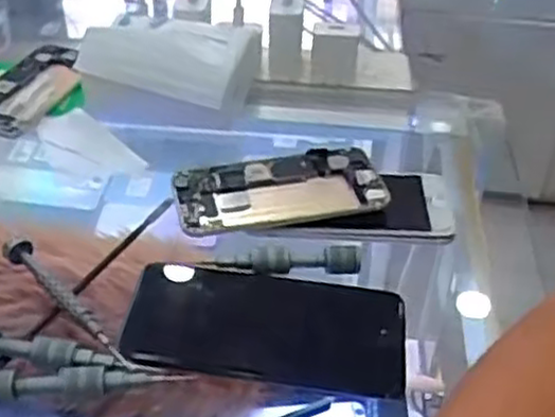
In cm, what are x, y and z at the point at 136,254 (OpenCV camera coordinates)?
(-12.5, 4.0, 68.8)

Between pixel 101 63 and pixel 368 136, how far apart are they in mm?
230

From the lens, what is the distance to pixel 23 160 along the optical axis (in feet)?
3.378

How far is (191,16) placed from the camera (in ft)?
2.099

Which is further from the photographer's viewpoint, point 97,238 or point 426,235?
point 97,238

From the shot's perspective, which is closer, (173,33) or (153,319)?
(153,319)

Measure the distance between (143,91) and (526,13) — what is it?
1302 mm

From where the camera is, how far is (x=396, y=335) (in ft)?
1.465

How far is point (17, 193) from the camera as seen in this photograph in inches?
40.79

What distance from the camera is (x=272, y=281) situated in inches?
18.26

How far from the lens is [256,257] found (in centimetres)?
47.0

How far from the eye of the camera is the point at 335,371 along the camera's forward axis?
1.411 feet

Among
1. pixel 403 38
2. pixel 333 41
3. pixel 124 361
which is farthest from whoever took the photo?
pixel 403 38

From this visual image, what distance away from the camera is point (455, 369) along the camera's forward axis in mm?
813

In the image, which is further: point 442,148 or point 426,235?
point 442,148

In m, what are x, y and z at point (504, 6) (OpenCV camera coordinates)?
(0.471, -0.419, 1.660)

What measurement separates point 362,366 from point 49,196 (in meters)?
0.675

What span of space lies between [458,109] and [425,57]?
1151 millimetres

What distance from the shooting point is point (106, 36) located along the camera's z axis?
579 millimetres

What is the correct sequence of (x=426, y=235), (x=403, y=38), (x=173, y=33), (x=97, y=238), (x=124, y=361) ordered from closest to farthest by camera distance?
(x=124, y=361), (x=426, y=235), (x=173, y=33), (x=97, y=238), (x=403, y=38)

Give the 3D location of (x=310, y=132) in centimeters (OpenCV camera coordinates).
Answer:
(2.8, -6.4, 66.2)

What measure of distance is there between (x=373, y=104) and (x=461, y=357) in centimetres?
29.5

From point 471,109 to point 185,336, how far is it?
1.141ft
